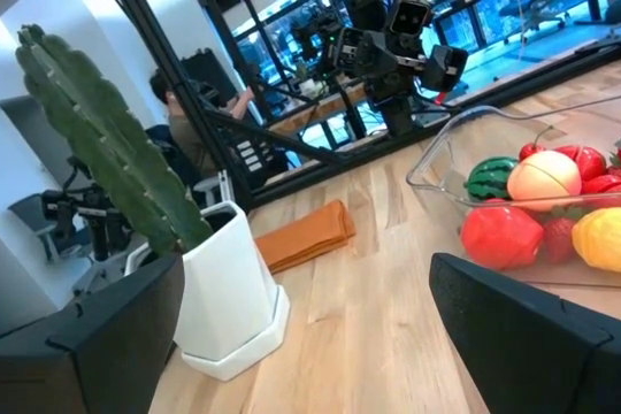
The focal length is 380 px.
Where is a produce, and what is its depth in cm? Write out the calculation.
Pixel: (612, 234)
Endpoints: (612, 208), (612, 270)
Size in pixels = 270 - 208 = 62 px
Real size ≈ 4.4 cm
Depth = focal length × real size / size in pixels = 380 × 4.4 / 62 = 27.0 cm
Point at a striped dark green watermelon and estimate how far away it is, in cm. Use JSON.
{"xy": [487, 182], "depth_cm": 37.2}
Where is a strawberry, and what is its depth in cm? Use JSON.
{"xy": [558, 228], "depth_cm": 28.0}
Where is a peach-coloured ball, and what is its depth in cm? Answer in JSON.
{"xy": [545, 176], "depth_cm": 30.5}
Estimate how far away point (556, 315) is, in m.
0.069
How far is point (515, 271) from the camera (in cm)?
31.8
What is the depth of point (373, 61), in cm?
51.6
